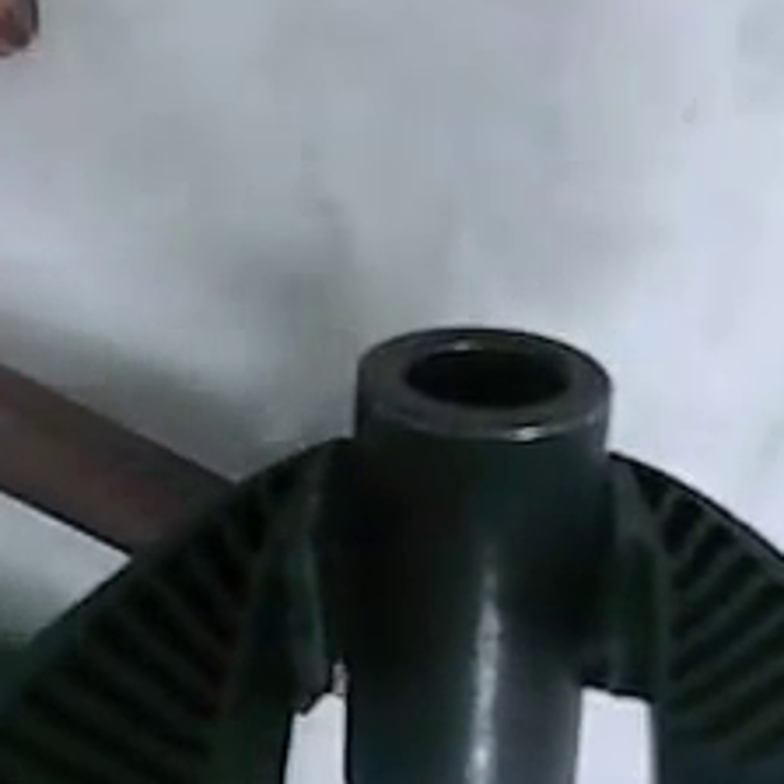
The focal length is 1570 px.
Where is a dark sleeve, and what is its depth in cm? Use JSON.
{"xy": [477, 628], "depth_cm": 11.8}
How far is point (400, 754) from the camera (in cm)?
12.3
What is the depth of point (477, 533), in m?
0.115
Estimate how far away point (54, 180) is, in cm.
13.5
